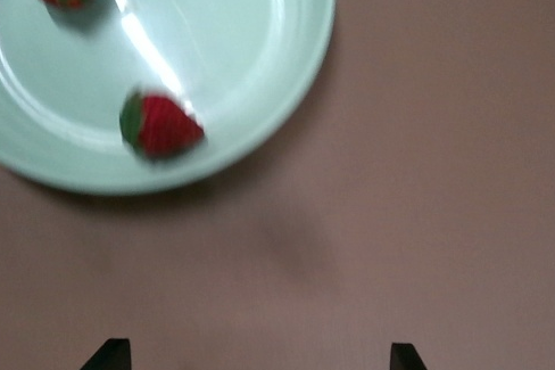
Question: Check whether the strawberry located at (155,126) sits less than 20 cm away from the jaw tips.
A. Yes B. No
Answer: A. Yes

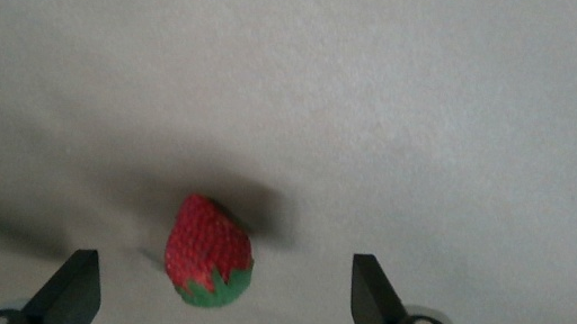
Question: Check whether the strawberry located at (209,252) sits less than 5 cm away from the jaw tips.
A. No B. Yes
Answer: B. Yes

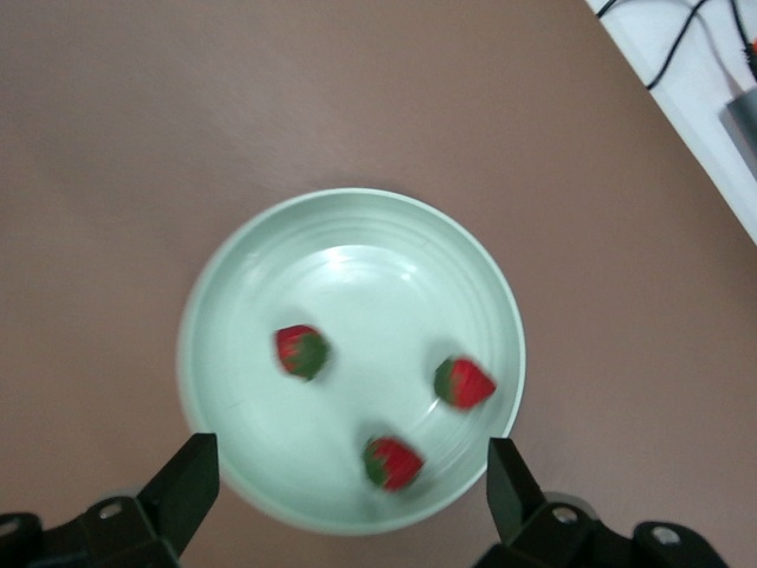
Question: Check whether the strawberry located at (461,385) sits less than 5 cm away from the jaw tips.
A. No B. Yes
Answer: A. No

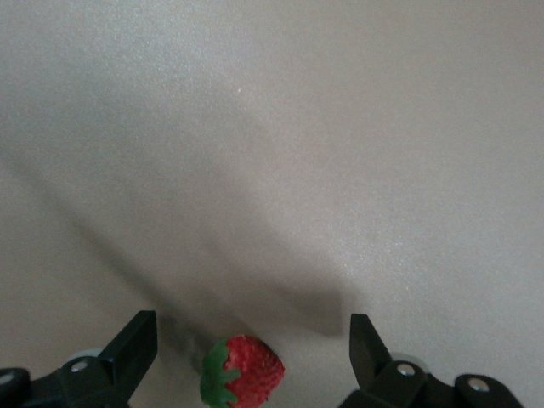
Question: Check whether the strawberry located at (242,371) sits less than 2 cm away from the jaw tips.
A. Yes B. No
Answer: B. No

